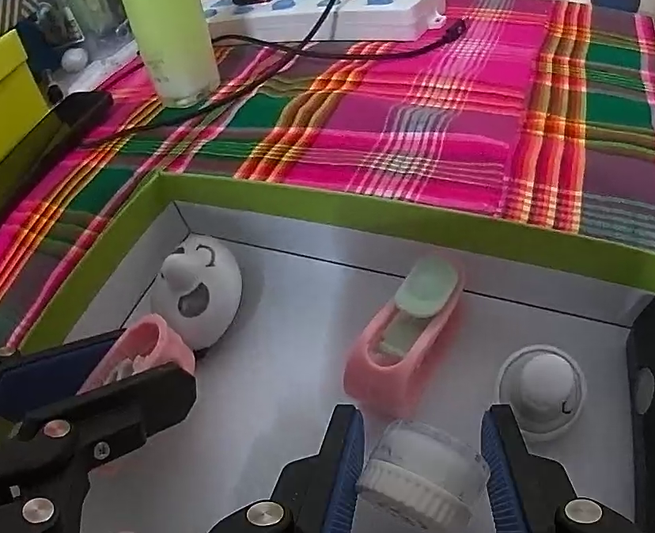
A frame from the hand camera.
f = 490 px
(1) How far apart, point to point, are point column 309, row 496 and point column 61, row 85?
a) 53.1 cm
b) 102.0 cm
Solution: a)
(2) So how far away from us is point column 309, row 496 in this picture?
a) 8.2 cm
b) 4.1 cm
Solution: a)
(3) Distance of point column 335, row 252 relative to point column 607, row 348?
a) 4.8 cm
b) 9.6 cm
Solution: b)
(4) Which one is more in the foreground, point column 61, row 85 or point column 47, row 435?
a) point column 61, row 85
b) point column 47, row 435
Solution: b)
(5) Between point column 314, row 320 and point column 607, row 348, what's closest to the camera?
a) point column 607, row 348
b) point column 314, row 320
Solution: a)
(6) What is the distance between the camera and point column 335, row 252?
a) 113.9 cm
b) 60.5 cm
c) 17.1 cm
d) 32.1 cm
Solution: c)
